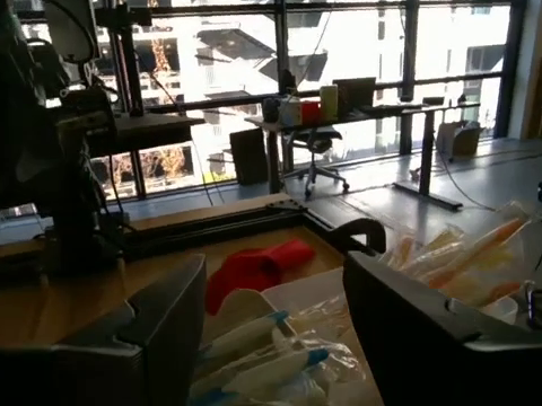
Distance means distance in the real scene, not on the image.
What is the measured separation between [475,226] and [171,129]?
2.249 m

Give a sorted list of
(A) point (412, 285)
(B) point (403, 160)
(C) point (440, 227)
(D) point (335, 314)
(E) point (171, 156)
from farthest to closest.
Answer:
(B) point (403, 160)
(E) point (171, 156)
(C) point (440, 227)
(D) point (335, 314)
(A) point (412, 285)

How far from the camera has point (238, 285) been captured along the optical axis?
0.438 metres

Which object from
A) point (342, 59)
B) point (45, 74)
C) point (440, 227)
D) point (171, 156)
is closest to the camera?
point (45, 74)

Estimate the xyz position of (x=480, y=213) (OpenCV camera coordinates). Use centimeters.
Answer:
(151.2, 7.8, 272.9)

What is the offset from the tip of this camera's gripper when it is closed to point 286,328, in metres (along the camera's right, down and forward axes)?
(0.007, 0.074, 0.157)

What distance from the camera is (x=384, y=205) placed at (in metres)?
3.016

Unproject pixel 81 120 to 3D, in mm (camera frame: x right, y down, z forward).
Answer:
(-192, -84, 356)

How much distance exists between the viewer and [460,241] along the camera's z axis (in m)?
0.348

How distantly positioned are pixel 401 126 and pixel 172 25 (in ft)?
8.362

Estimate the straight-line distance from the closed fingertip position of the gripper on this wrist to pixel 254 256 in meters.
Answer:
0.360

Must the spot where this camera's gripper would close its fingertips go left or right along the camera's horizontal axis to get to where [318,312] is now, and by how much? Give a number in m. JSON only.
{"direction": "right", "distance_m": 0.039}

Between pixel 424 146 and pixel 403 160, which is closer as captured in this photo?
pixel 424 146

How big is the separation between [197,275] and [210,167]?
136.25 inches

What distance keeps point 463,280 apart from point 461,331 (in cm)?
27.9

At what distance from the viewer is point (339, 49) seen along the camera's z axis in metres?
3.638

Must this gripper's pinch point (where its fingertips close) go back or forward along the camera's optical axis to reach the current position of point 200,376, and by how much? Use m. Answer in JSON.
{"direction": "forward", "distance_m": 0.147}

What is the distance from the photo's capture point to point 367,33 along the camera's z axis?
12.129 feet

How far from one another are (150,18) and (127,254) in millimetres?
1018

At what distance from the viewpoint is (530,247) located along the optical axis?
227.0cm

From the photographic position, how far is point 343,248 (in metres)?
0.546

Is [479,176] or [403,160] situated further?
[403,160]

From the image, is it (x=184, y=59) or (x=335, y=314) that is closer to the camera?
(x=335, y=314)

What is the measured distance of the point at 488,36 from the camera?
418.2 centimetres

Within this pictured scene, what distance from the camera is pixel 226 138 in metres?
3.473

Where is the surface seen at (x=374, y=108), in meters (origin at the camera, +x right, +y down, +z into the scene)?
(0.707, -0.650, 2.556)

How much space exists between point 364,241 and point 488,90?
4684 millimetres
